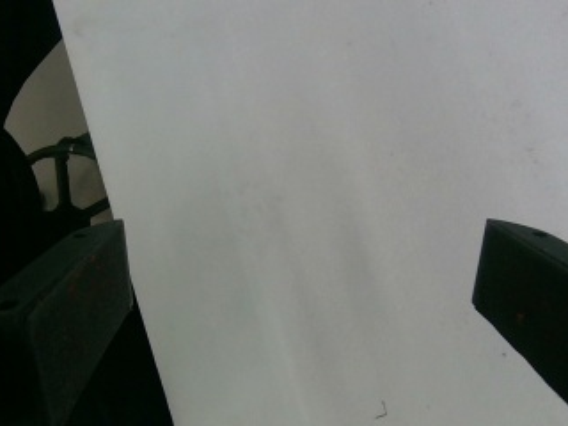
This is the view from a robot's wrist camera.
How much deeper does pixel (119, 400) sit in the image than pixel (554, 107) in cm? Answer in a sentence.
=> The camera's distance to pixel (119, 400) is greater than its distance to pixel (554, 107) by 11.5 centimeters.
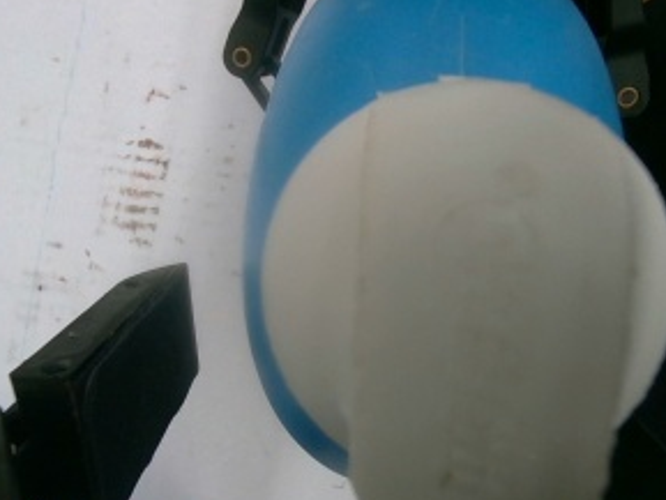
How much deeper does pixel (167, 167) sit in the image than pixel (425, 10) in cm? Answer in a sentence.
=> The camera's distance to pixel (167, 167) is greater than its distance to pixel (425, 10) by 27.6 centimeters.
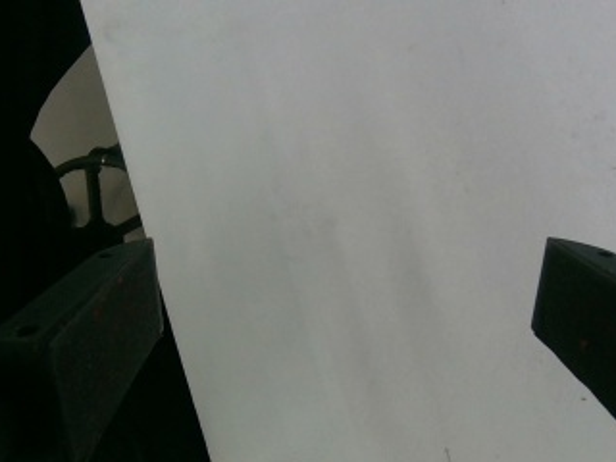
How much deeper does pixel (52, 51) sit in the image than pixel (308, 256) in cm? Answer in a sentence.
=> The camera's distance to pixel (52, 51) is greater than its distance to pixel (308, 256) by 23.6 centimeters.
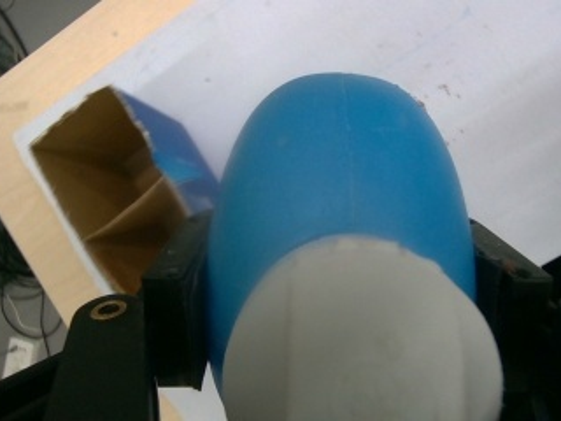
How much deeper does pixel (76, 35) sit in the image than pixel (65, 121) in cm? Answer in a sentence.
=> The camera's distance to pixel (76, 35) is greater than its distance to pixel (65, 121) by 18.0 centimeters.
